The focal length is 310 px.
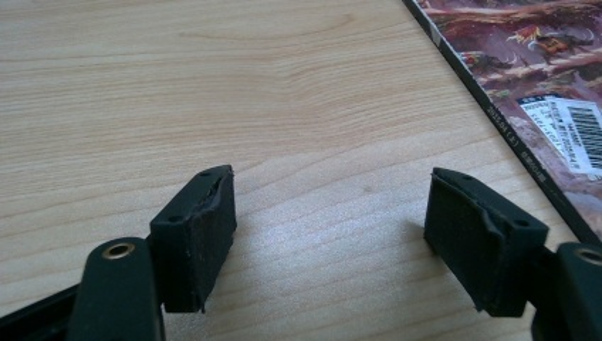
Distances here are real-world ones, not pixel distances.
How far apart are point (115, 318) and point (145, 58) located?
146 millimetres

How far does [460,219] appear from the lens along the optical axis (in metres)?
0.076

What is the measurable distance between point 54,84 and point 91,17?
58 mm

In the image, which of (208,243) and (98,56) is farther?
(98,56)

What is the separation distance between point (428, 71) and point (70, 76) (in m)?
0.177

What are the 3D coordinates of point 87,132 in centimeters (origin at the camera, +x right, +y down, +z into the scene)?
(-9.1, -1.6, 13.0)

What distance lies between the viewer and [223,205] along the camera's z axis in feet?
0.271

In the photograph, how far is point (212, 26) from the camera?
17.4 cm

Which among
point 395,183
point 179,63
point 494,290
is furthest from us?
point 179,63

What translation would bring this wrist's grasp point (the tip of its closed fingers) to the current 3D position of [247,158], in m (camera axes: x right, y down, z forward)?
(-0.032, -0.012, 0.010)

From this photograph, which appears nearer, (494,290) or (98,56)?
(494,290)

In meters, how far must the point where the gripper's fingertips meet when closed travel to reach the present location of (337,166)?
0.012

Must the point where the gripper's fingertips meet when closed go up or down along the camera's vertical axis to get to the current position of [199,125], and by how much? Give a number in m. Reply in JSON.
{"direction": "up", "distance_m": 0.026}

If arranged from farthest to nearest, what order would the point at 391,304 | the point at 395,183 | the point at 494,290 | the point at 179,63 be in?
the point at 179,63 > the point at 395,183 > the point at 391,304 > the point at 494,290

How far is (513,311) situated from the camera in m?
0.066

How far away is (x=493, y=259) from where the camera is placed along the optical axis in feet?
0.215

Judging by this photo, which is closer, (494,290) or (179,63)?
(494,290)

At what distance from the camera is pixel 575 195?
0.368 feet

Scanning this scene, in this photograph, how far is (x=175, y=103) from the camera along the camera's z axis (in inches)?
5.53

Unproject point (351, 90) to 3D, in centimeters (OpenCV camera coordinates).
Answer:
(2.4, -3.8, 14.5)

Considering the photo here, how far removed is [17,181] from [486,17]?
0.245 meters

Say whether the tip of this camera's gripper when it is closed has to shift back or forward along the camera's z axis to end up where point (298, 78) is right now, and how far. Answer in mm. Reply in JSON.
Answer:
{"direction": "forward", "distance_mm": 37}

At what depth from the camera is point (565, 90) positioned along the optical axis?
0.142 m

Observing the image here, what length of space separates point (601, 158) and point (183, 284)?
0.155 meters

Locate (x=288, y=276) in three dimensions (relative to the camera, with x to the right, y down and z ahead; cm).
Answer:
(-0.3, 3.3, 9.7)

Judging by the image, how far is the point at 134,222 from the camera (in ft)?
0.353

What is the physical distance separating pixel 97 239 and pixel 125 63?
0.316 ft
